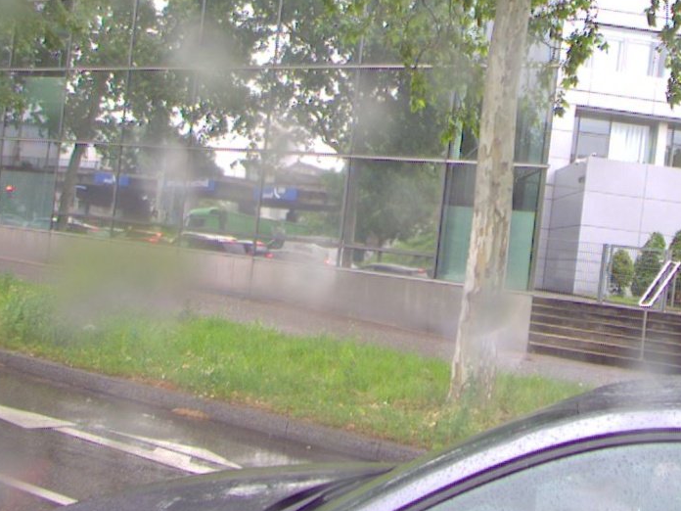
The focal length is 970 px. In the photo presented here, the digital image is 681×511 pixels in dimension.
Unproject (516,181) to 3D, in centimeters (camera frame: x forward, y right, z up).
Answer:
(984, 182, 73)

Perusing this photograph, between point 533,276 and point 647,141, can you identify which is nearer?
point 533,276

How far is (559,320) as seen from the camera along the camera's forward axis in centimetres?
1953

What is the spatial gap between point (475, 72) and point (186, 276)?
14088mm

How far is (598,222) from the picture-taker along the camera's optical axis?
36938 mm

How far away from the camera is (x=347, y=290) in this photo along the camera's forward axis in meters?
21.8

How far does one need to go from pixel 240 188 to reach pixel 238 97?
10.4 m

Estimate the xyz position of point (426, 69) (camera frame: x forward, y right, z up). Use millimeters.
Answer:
(14142, 1280, 2615)

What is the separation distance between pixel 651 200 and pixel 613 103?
24.8ft

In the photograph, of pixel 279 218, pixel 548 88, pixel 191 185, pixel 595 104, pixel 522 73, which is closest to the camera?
pixel 522 73

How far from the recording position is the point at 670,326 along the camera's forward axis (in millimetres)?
18437

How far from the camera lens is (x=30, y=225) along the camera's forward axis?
28.7m

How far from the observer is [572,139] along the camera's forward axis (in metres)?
43.0

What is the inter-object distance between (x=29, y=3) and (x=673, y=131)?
3332 cm

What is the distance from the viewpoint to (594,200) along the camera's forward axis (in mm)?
36922

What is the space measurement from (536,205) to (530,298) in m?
1.79

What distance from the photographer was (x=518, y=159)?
31.9 feet

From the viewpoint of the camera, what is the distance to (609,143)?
44266 millimetres

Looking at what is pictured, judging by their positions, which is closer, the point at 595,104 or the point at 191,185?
the point at 191,185

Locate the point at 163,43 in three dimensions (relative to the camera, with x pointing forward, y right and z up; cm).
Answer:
(4138, -727, 851)

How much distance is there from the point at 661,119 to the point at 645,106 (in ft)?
3.35

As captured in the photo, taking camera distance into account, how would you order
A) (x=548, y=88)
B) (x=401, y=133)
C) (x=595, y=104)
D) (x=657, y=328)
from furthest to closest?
(x=595, y=104) > (x=401, y=133) > (x=657, y=328) > (x=548, y=88)
